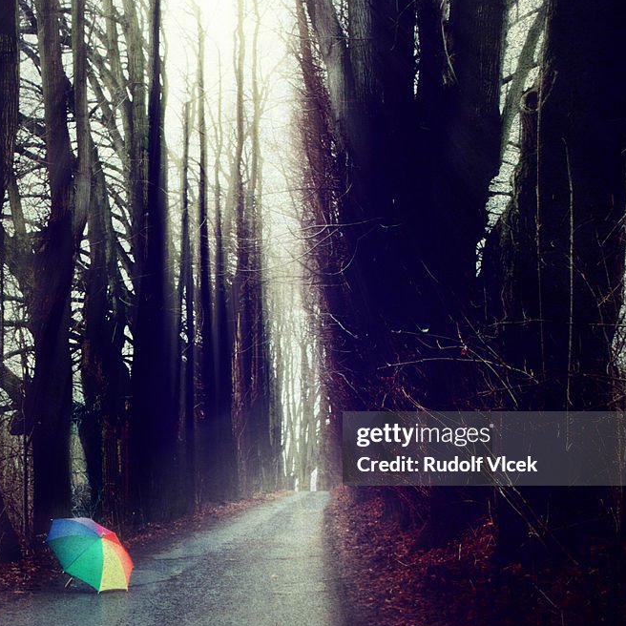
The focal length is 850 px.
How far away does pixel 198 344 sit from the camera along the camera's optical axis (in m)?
24.3

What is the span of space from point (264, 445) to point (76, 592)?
25.3m

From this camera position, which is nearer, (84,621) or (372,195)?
(84,621)

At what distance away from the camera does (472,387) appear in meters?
9.06

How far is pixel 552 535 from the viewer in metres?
5.74

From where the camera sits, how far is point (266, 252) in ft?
58.1

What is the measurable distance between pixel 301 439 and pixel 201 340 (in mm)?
34052

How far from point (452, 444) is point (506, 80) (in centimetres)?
466

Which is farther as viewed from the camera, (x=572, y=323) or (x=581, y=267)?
(x=581, y=267)

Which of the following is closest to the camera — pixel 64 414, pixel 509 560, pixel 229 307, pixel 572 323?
pixel 572 323

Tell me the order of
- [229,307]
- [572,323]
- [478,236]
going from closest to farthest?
[572,323] < [478,236] < [229,307]

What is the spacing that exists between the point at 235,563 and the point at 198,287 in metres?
12.6

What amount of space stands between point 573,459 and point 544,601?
1.14 m

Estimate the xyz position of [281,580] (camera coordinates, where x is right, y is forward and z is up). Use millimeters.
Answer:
(-385, 10456, -3240)

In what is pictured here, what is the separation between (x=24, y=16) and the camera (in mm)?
14905

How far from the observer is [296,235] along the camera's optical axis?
1389cm

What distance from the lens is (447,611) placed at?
763cm

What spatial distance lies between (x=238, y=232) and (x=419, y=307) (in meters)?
15.3

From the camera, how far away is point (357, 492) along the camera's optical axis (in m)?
20.4

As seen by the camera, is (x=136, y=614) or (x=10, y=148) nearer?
(x=136, y=614)

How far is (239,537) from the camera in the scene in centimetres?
1628

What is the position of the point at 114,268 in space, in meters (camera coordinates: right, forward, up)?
(-4.40, 18.68, 0.98)

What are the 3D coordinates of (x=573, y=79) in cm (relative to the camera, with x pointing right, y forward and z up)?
(200, 669, 180)
